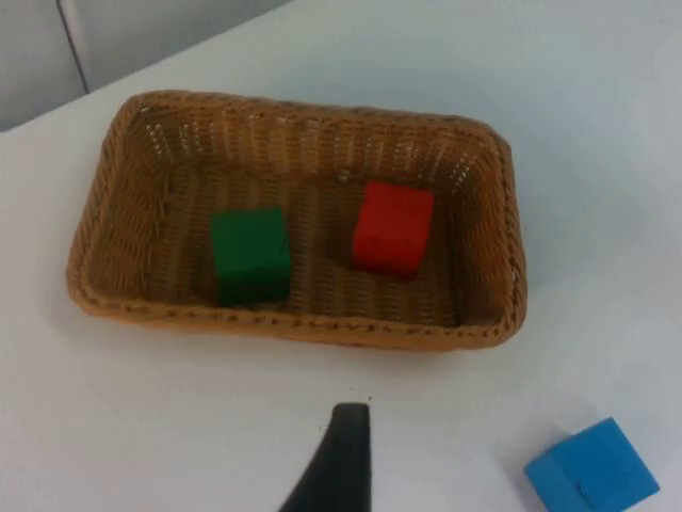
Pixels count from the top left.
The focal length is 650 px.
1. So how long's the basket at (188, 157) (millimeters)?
The maximum extent of the basket at (188, 157) is roughly 292 millimeters.
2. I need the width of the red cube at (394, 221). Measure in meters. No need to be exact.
The estimated width of the red cube at (394, 221) is 0.05 meters.
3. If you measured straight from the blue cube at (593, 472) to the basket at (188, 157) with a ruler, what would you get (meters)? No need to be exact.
Measured point to point, the blue cube at (593, 472) and the basket at (188, 157) are 0.36 meters apart.
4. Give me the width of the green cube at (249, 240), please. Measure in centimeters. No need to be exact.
Side to side, the width of the green cube at (249, 240) is about 5 centimeters.
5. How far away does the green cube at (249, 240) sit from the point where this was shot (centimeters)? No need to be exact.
The range from the camera to the green cube at (249, 240) is 43 centimeters.
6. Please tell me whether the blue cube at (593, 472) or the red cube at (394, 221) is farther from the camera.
Of the two, the blue cube at (593, 472) and the red cube at (394, 221), the farther is the red cube.
